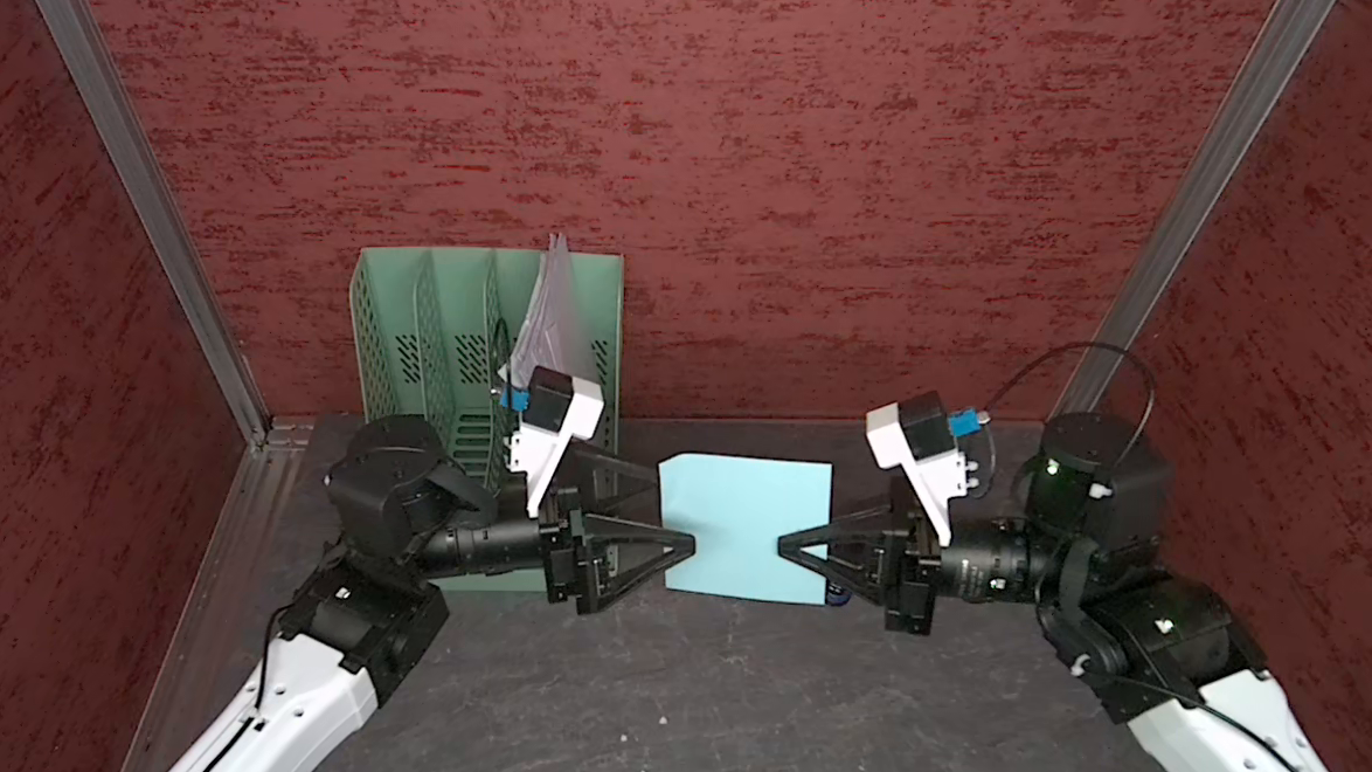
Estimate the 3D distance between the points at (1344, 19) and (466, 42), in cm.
83.9
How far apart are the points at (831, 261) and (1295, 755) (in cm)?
76.5
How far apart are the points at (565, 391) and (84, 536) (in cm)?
63.3
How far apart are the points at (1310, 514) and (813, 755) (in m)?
0.545
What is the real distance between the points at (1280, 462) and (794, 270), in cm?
56.0
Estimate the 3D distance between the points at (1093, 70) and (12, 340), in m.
1.094
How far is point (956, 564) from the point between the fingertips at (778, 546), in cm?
11.7
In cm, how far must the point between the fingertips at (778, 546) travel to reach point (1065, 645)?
18.6
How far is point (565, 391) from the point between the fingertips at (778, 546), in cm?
18.9
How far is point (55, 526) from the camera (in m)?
0.830
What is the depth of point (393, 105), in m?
0.910
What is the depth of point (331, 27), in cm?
84.9
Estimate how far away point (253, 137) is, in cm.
94.0
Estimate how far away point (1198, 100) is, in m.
0.907
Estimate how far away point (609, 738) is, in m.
0.928
